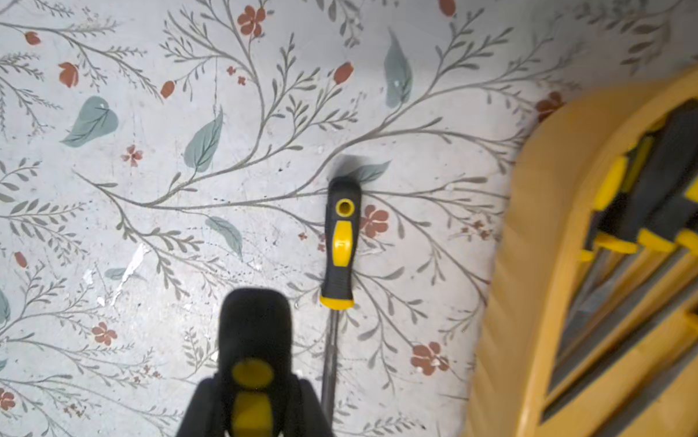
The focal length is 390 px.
At what distance from the camera does the spot at pixel <199, 129> appear?
7.1 inches
how far away is the spot at pixel <443, 203> from the camera in this shot
8.0 inches
distance the spot at pixel <117, 180> and the spot at pixel <44, 231>
2.1 inches
